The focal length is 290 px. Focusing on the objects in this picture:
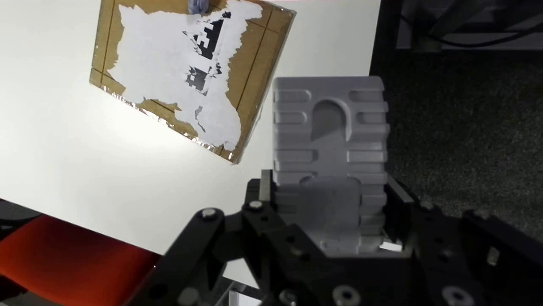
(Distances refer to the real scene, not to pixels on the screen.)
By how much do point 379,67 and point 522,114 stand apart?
1.436 feet

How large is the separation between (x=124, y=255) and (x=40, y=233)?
293mm

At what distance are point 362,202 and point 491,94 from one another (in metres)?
1.009

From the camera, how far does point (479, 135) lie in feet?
3.042

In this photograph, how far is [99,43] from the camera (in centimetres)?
45.8

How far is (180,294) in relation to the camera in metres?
0.081

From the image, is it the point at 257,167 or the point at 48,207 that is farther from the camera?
the point at 48,207

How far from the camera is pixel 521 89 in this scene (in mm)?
862

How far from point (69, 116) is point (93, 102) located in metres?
0.072

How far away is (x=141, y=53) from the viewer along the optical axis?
0.432 metres

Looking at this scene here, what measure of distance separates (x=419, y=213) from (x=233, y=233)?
2.94 inches

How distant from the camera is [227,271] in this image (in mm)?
480

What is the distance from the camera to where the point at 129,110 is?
46.7 centimetres

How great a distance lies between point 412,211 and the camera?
11.7 centimetres

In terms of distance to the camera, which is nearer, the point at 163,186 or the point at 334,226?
the point at 334,226

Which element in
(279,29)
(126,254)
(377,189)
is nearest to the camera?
(377,189)

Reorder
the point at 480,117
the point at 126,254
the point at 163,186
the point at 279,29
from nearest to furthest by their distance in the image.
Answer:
the point at 279,29 < the point at 163,186 < the point at 126,254 < the point at 480,117

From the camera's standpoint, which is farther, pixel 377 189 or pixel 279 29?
pixel 279 29

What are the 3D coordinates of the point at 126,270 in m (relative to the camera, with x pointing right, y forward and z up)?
(-0.313, 0.645, -0.261)

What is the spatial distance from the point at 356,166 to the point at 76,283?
751 mm

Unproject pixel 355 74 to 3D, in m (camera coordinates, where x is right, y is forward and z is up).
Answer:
(0.101, 0.333, 0.089)

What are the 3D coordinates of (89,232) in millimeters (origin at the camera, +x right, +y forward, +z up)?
(-485, 794, -217)

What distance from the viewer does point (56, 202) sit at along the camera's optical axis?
598 mm
